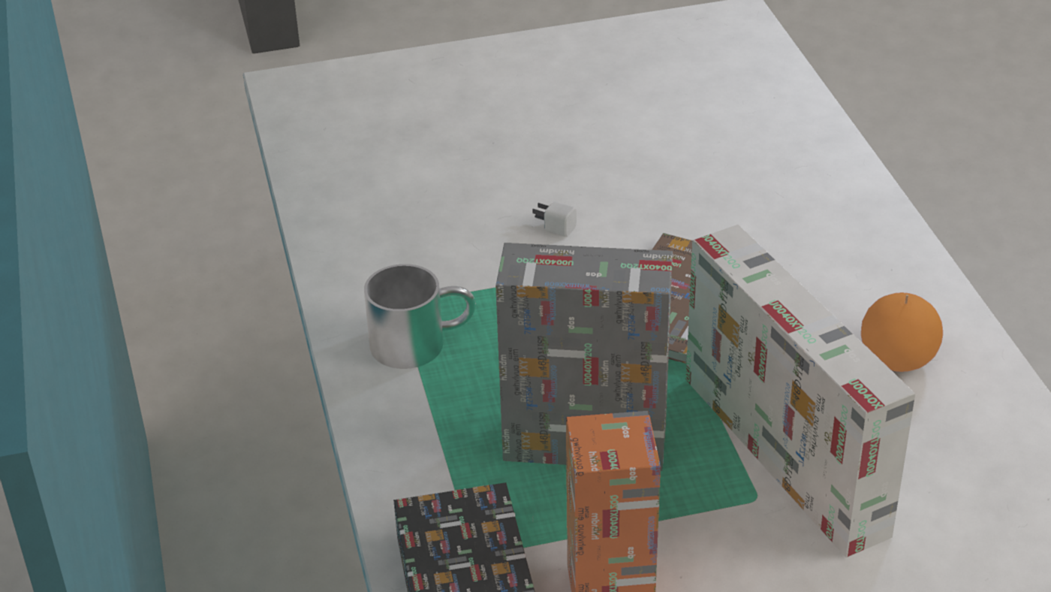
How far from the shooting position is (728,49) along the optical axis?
2288 millimetres

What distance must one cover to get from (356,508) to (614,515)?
30.6 cm

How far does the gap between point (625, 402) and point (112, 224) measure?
1650 mm

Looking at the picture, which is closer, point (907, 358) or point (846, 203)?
point (907, 358)

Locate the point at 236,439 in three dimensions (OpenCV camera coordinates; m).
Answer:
(-0.434, 0.216, 2.620)

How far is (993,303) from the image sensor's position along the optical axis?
9.280ft

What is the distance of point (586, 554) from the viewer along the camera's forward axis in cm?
148.7

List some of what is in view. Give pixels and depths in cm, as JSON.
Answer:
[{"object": "box", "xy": [612, 502], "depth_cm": 145.1}]

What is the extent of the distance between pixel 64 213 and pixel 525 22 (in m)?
1.944

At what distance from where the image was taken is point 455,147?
6.969ft

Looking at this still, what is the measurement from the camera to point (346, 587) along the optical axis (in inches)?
94.04

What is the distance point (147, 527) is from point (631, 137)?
783mm

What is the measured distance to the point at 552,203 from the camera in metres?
1.979

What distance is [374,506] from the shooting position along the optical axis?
5.438 ft

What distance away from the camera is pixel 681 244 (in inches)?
76.45

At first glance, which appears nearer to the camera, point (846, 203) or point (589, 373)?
point (589, 373)

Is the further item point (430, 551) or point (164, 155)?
point (164, 155)

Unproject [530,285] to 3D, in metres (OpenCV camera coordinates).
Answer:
(0.004, -0.010, 1.560)
